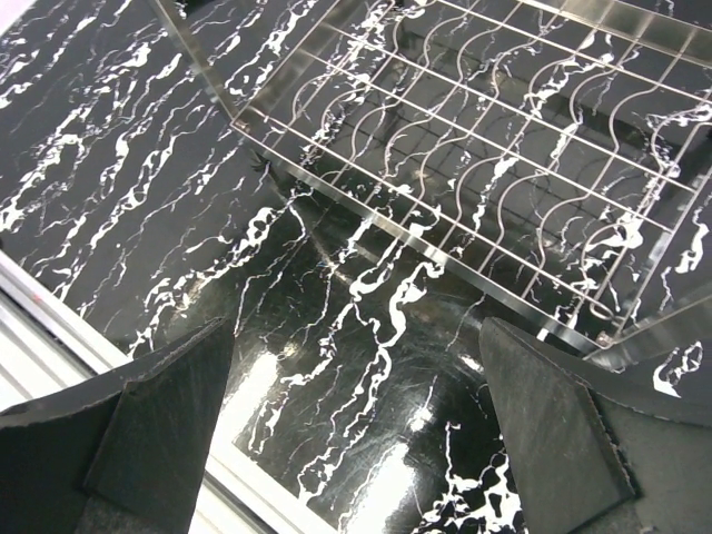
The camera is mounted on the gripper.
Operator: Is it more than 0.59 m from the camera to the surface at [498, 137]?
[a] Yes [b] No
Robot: [b]
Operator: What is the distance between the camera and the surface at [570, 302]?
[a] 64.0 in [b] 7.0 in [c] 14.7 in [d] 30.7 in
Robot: [c]
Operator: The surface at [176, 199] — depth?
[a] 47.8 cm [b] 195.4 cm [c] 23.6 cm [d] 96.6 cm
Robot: [a]
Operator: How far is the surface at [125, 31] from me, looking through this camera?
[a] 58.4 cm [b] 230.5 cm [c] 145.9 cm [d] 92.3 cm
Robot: [a]
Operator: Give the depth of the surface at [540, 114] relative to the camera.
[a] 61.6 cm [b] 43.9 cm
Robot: [b]
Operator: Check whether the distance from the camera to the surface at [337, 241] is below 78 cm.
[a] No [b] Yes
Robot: [b]
